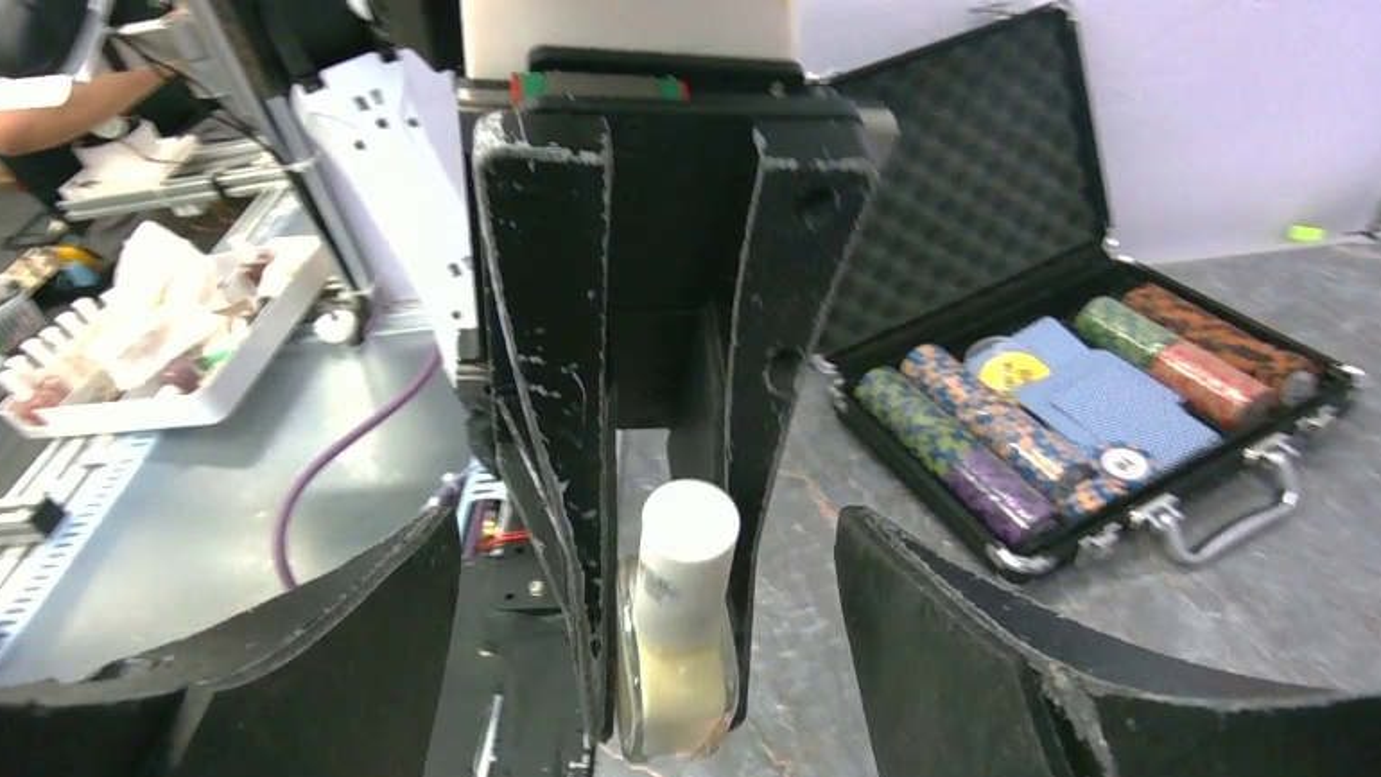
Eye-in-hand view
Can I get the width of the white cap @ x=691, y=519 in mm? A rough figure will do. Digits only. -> 14
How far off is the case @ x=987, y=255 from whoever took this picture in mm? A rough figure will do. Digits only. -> 643
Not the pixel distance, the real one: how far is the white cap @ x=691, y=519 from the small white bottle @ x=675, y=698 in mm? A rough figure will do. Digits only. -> 39
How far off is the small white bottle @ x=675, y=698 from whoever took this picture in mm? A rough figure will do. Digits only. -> 141
